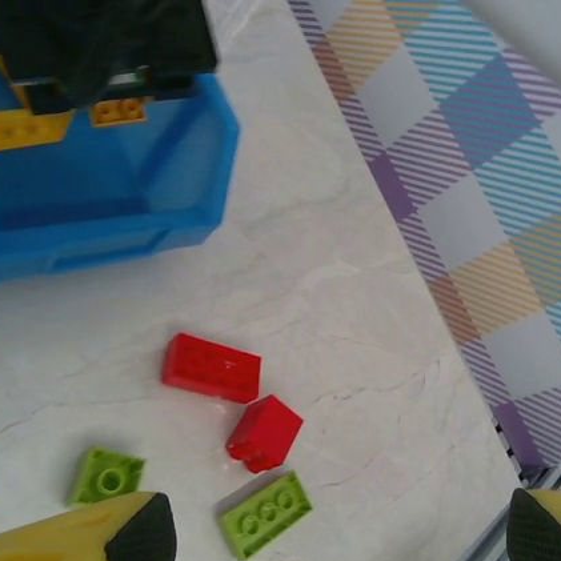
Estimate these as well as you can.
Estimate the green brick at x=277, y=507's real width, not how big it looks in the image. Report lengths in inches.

1.2 inches

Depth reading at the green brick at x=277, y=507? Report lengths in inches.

14.1 inches

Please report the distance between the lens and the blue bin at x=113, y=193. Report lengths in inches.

14.7 inches

